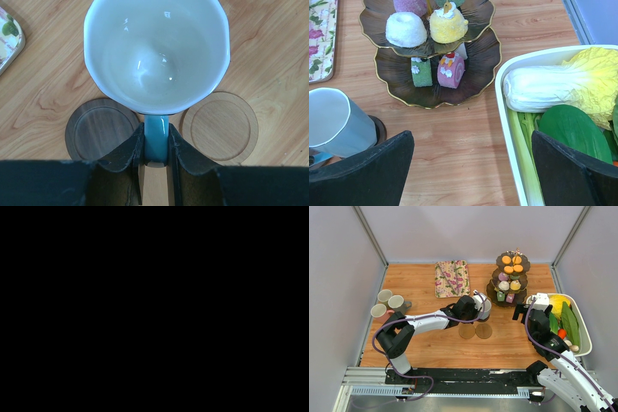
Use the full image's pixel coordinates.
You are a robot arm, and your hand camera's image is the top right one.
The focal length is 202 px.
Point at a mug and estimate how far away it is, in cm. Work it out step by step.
Position in the image: (327, 123)
Edges: (324, 152), (340, 90)
Apparent size = sqrt((340 - 324)^2 + (152 - 90)^2) = 64 px
Real size ≈ 8.3 cm
Distance from the camera = focal length * real size / apparent size = 202 * 8.3 / 64 = 26.2 cm
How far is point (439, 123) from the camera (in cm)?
37.8
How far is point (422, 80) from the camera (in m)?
0.377
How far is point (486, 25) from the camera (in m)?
0.283
